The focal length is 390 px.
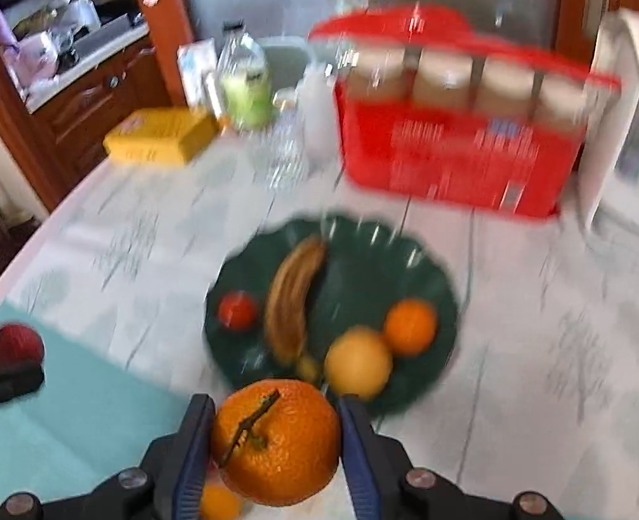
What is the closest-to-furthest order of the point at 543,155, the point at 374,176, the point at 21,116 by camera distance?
1. the point at 543,155
2. the point at 374,176
3. the point at 21,116

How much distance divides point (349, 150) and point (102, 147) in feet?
4.472

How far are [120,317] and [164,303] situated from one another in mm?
56

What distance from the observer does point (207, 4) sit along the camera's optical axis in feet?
1.837

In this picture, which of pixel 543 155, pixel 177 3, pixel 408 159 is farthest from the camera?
pixel 177 3

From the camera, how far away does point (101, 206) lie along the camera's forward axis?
53.7 centimetres

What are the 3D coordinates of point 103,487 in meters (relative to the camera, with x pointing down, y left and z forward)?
(0.048, 0.046, 0.063)

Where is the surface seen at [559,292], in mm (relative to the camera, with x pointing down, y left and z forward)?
(28, -274, 379)

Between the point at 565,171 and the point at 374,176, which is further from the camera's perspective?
the point at 374,176

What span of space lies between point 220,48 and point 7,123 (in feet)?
2.820

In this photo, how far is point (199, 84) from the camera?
24.60 inches

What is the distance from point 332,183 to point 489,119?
0.231 metres

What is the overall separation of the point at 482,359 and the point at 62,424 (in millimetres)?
428

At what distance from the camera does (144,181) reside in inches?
22.26

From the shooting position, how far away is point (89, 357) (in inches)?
14.17

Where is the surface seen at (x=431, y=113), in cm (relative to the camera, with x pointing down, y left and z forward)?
(-15.2, -11.7, 37.0)

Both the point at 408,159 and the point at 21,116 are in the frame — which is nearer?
the point at 408,159

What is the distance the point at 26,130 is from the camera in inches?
37.98

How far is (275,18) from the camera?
22.13 inches

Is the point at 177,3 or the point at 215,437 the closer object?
the point at 215,437

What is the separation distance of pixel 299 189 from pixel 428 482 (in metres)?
0.464

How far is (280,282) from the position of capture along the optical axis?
358mm

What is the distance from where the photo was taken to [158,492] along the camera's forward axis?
0.067 metres
